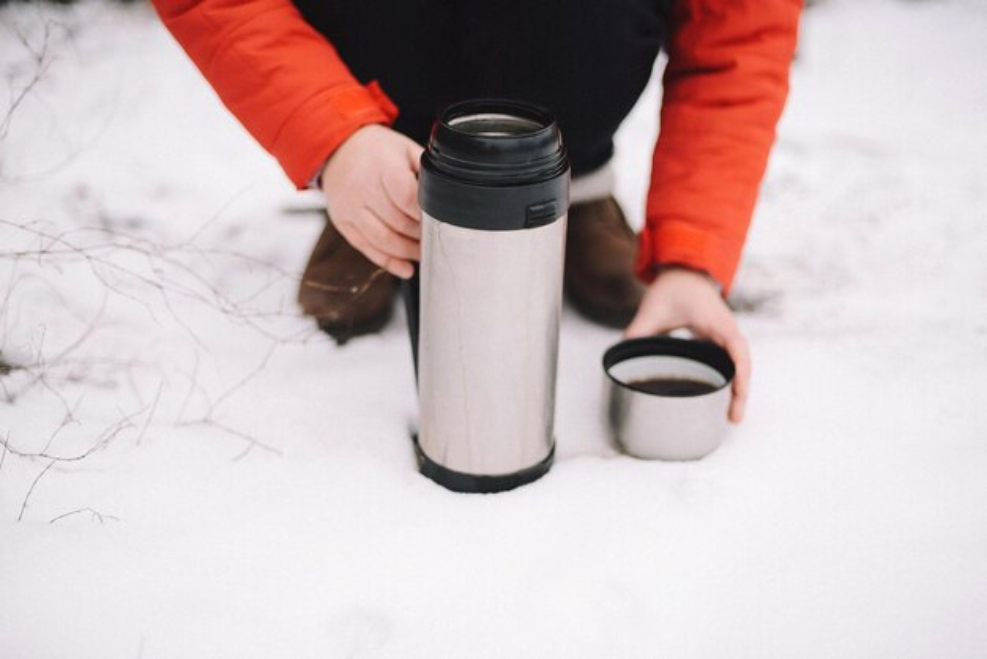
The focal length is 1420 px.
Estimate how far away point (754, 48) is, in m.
1.214
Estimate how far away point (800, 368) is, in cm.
128.8
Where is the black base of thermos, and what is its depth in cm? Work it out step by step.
Location: (478, 480)
Edges: (418, 470), (547, 472)
Size in pixels = √((547 − 418)² + (472 − 470)²) = 129 px
True size ≈ 10.1 cm
Distance from the camera = focal length × true size / size in pixels = 1420 × 10.1 / 129 = 111.2 cm
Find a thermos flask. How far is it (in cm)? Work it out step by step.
Location: (491, 294)
Edges: (481, 489), (497, 101)
Size in pixels = √((497 − 481)² + (489 − 101)²) = 388 px
True size ≈ 28.3 cm
Distance from the camera = focal length × true size / size in pixels = 1420 × 28.3 / 388 = 103.6 cm
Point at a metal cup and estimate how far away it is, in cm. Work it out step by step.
Location: (667, 396)
Edges: (604, 369), (726, 416)
Size in pixels = √((726 − 604)² + (416 − 369)²) = 131 px
True size ≈ 10.5 cm
Distance from the camera = focal length × true size / size in pixels = 1420 × 10.5 / 131 = 113.8 cm
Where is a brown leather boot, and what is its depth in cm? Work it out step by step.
Location: (601, 264)
Edges: (593, 202), (612, 327)
Size in pixels = √((612 − 593)² + (327 − 202)²) = 126 px
True size ≈ 12.2 cm
Distance from the camera = focal length × true size / size in pixels = 1420 × 12.2 / 126 = 137.5 cm
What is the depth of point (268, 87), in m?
1.126
